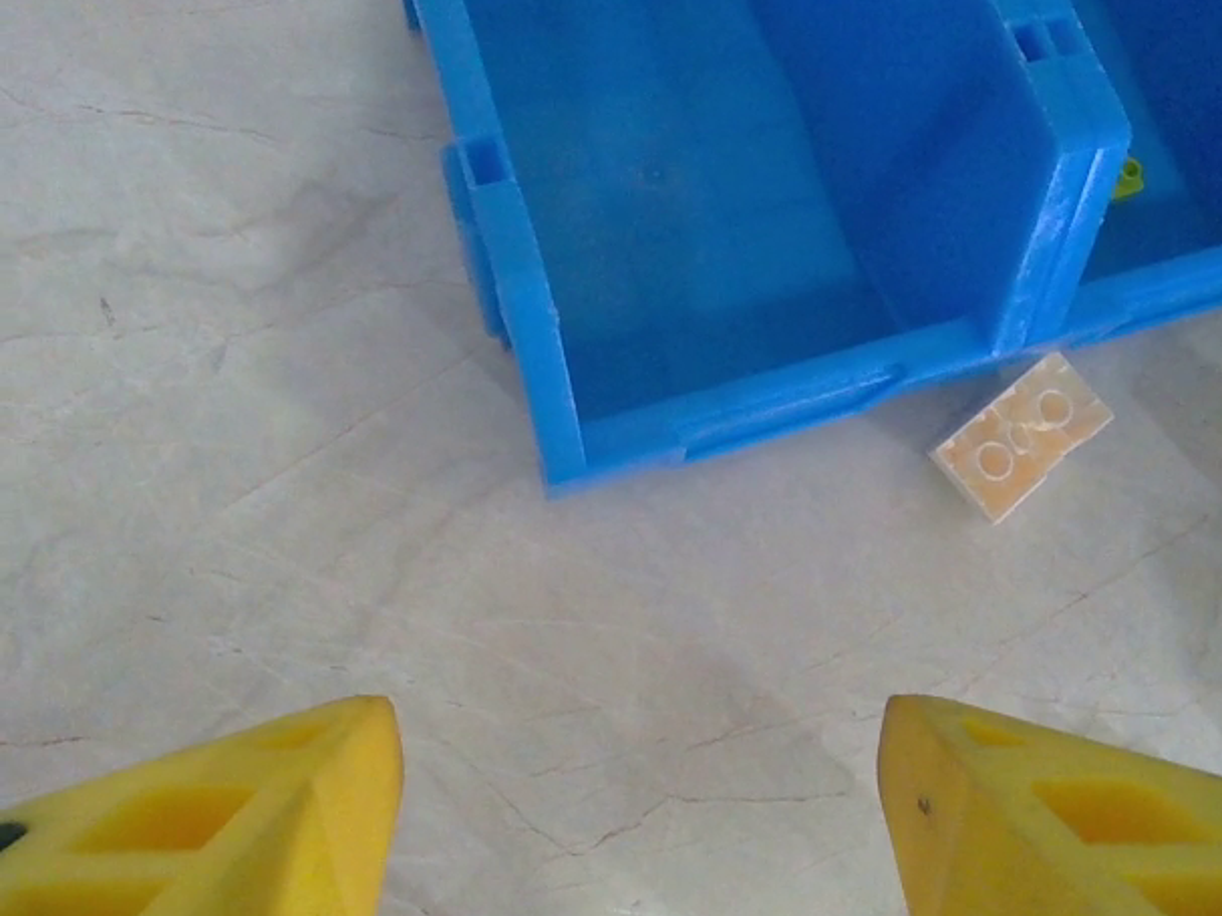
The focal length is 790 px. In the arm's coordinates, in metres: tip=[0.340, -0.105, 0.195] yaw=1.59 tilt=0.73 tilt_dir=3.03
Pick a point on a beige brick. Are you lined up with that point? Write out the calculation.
Beige brick: at (1021, 435)
Where the gripper would land if it went straight down: (574, 691)
Error right in the picture ≈ 0.153 m
Error up in the picture ≈ 0.084 m
Picture right, in the arm's axes = (cos(yaw), sin(yaw)) = (cos(1.59), sin(1.59)) = (-0.019, 1.000)
Picture up, in the arm's axes = (-sin(yaw), cos(yaw)) = (-1.000, -0.019)
Move = error right × picture right + error up × picture up = 0.153 × (-0.019, 1.000) + 0.084 × (-1.000, -0.019) = (-0.087, 0.151) m
Target = tip + move = (0.340, -0.105) + (-0.087, 0.151) = (0.253, 0.046) m
Length of the move = √((-0.087)² + 0.151²) = 0.174 m
Lined up (within 0.02 m)? 0.174 ≥ 0.02, so no
